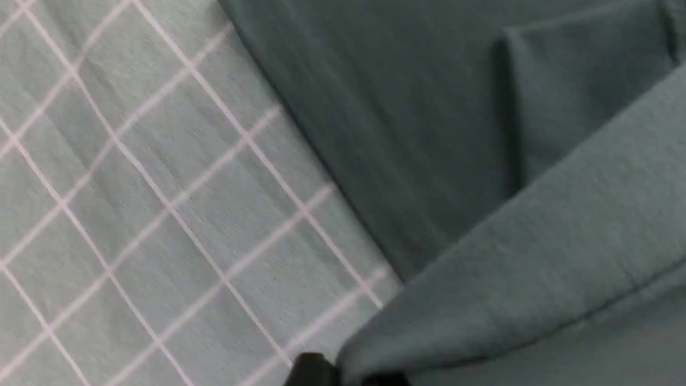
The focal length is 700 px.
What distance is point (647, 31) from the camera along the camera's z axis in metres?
0.256

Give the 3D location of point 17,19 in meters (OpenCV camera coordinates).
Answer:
(-0.155, -0.082, 0.338)

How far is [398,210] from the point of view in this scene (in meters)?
0.285

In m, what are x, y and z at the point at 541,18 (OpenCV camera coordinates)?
(0.073, -0.065, 0.266)

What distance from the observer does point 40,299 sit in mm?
338

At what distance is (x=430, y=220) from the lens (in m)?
0.281

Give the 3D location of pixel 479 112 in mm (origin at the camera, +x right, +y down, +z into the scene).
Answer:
(53, -31, 273)

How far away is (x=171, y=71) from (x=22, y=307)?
5.51 inches

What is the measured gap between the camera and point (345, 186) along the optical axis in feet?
0.954

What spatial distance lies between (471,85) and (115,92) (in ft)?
0.525

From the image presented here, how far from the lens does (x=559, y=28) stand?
0.264 m

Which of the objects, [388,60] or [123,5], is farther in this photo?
[123,5]

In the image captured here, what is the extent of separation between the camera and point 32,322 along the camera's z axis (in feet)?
1.113

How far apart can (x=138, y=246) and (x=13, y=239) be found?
0.071 metres

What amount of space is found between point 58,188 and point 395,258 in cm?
16.7

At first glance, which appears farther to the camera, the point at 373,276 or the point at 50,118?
the point at 50,118

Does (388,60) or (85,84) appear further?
(85,84)

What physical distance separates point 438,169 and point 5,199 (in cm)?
21.3

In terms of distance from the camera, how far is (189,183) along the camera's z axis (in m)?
0.311

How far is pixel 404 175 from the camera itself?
284 millimetres

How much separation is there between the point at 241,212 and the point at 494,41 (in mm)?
126
